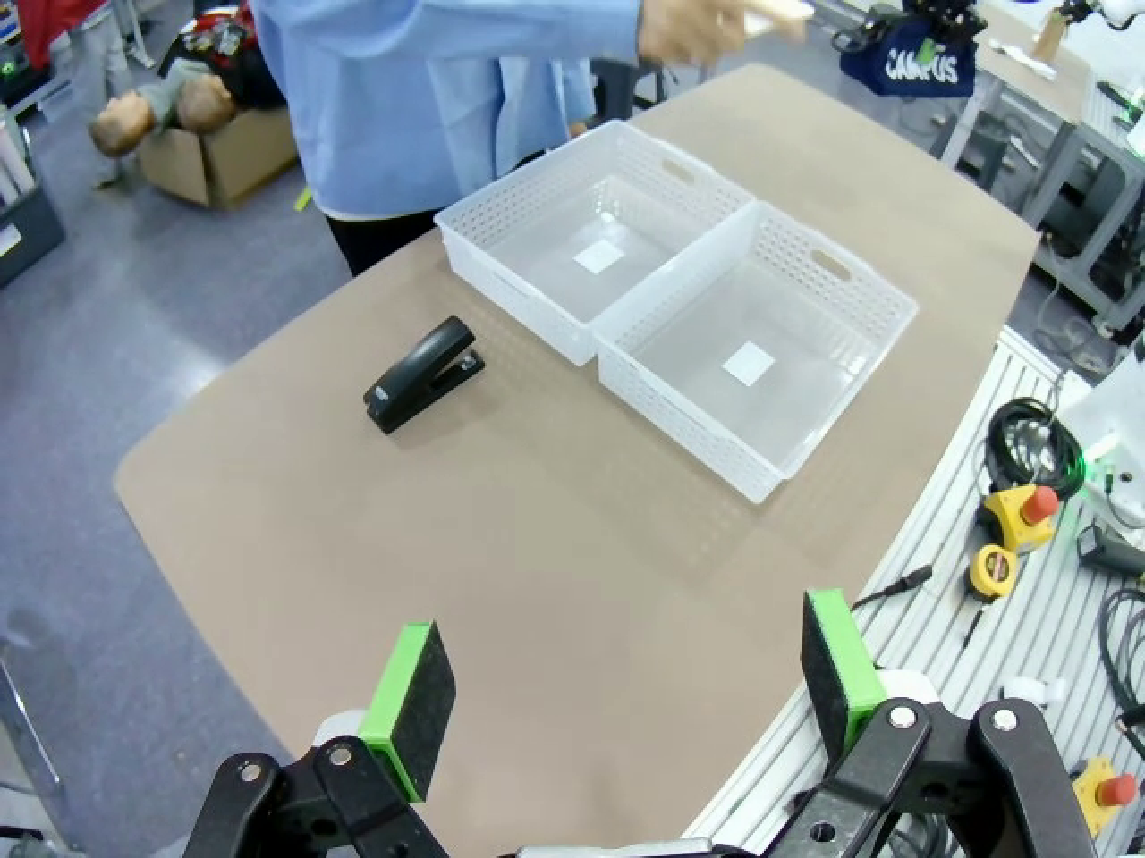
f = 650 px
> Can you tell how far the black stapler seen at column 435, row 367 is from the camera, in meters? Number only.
0.565
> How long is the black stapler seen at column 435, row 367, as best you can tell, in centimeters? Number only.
11.6
